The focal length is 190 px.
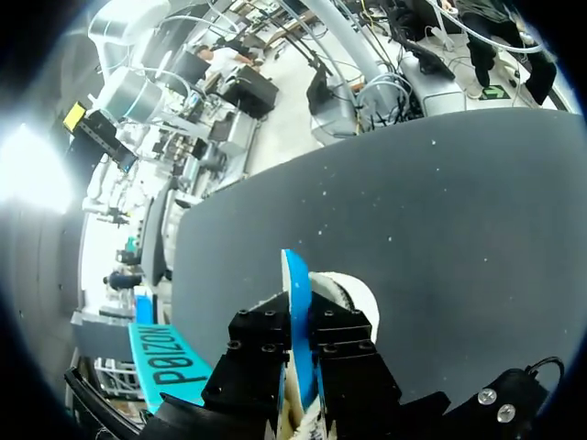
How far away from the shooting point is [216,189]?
1.974 metres

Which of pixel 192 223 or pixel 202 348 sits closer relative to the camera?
pixel 202 348

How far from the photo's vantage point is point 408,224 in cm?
14.2

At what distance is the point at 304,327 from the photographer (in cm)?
9.0

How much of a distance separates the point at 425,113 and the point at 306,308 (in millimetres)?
927

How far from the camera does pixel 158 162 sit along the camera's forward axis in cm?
267.1

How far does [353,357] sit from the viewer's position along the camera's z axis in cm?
6.3

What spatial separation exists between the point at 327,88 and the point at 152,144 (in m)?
3.205

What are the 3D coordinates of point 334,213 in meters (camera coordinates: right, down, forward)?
(0.035, -0.013, 0.192)

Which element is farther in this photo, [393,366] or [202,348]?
[202,348]

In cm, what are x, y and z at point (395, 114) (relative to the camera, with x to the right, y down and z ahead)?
(48.7, -56.4, 77.4)

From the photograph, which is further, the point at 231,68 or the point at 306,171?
the point at 231,68

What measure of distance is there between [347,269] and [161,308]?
1.302 m

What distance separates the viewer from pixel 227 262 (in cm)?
29.8

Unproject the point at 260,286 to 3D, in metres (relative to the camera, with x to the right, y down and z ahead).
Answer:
(-0.049, 0.077, 0.235)

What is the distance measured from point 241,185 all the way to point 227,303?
202mm

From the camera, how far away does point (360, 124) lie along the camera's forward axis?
0.808 metres

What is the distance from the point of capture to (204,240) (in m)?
0.379

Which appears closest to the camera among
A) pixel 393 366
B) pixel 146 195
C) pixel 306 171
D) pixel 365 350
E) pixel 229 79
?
pixel 365 350

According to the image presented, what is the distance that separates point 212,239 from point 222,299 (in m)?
0.123

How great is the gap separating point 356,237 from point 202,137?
209.1 centimetres

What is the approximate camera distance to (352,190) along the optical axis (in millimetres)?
184

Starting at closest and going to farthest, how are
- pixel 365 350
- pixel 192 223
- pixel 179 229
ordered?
pixel 365 350, pixel 192 223, pixel 179 229
